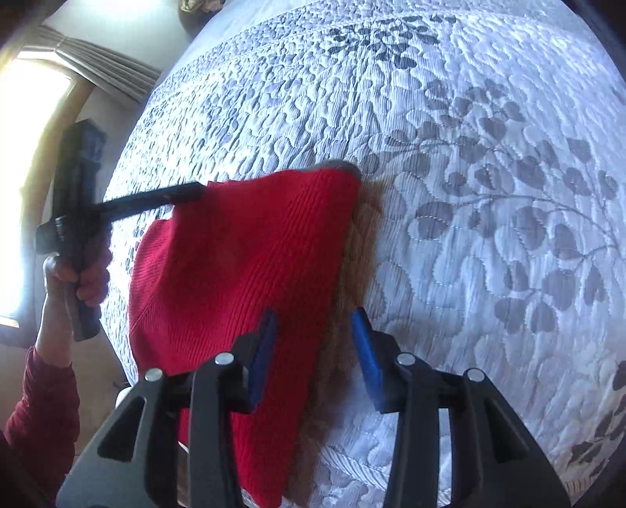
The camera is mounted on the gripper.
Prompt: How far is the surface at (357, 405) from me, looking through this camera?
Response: 133 mm

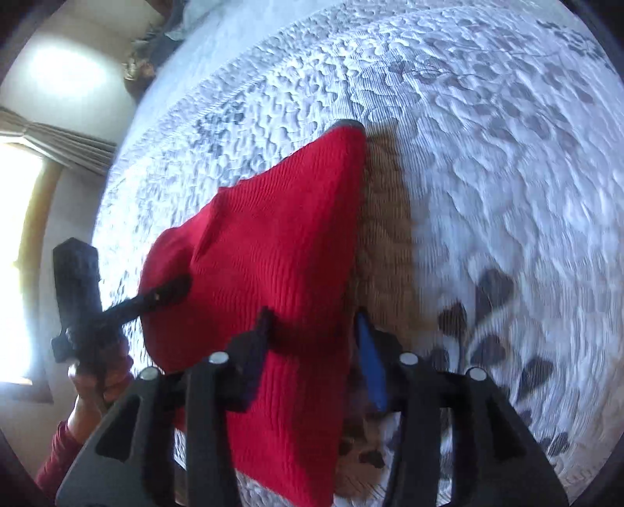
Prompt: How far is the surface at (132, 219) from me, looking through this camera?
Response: 456 mm

